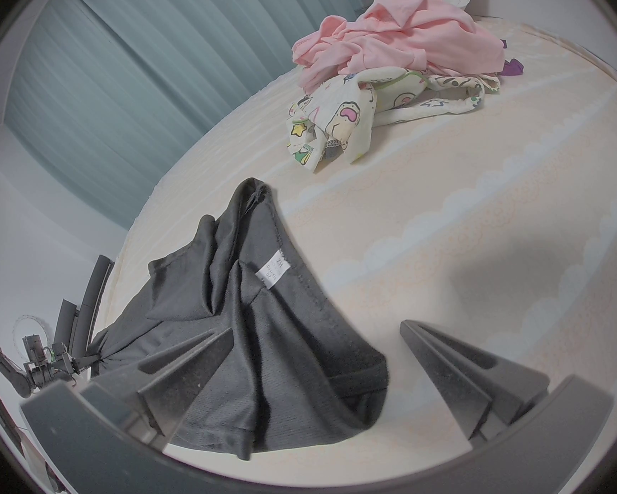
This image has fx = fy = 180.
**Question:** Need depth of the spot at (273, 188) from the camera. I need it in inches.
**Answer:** 7.5 inches

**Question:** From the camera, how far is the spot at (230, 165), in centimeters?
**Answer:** 31.0 centimeters

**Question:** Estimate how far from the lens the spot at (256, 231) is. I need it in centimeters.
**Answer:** 16.4 centimeters

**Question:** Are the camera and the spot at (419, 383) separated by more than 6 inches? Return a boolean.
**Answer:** False

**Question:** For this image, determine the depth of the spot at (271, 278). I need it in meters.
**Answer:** 0.131 meters

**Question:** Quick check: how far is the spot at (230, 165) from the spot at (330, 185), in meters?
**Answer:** 0.249 meters

